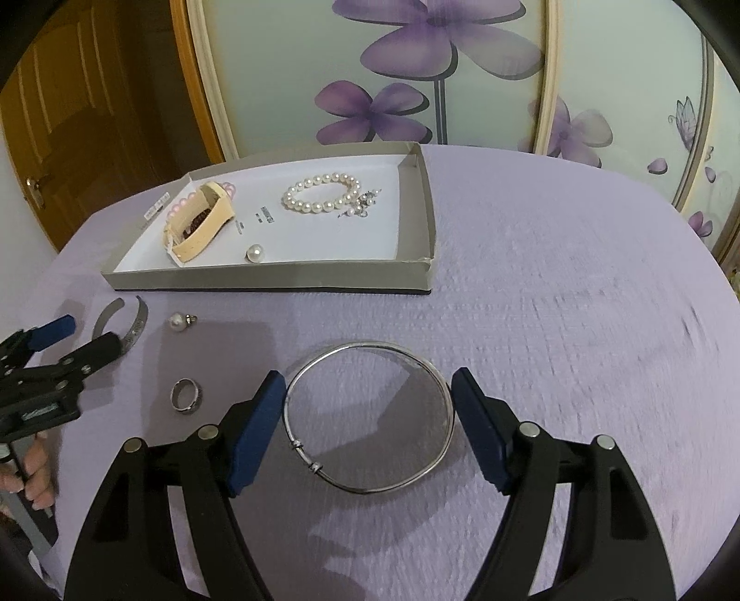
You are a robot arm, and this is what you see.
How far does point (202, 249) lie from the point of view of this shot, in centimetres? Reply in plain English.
The z-distance from the camera to point (202, 249) is 21.1cm.

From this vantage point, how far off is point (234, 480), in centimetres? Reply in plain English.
The depth of point (234, 480) is 6.0cm.

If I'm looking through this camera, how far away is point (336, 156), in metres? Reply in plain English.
Point (336, 156) sits 0.281m from the camera.

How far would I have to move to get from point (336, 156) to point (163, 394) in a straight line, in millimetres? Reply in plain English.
Point (336, 156) and point (163, 394) sit about 275mm from each other.

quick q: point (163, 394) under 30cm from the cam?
yes

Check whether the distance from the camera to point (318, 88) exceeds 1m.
no

